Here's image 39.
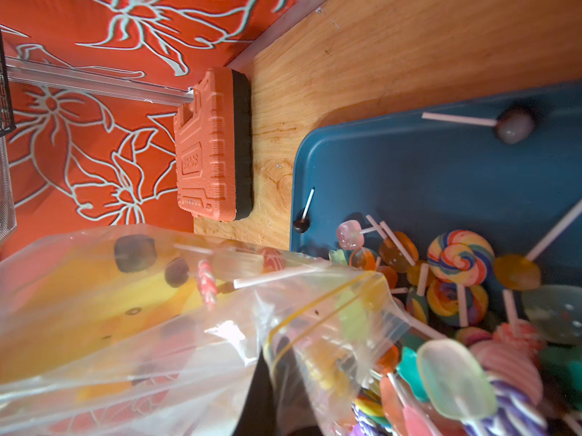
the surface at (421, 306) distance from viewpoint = 0.139 m
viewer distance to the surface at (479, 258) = 0.122 m
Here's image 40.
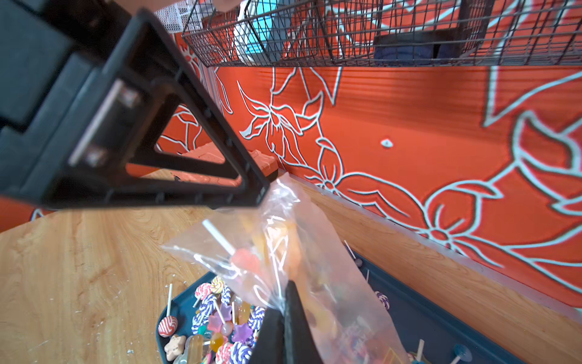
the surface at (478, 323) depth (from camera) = 0.246 m
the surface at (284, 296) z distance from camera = 0.083 m
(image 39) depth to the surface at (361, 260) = 0.182 m
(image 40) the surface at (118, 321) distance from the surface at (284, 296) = 0.346 m
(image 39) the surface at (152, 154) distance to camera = 0.619 m
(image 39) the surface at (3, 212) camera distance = 0.395 m
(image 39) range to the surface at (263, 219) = 0.328 m
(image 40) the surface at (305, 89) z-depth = 0.464 m
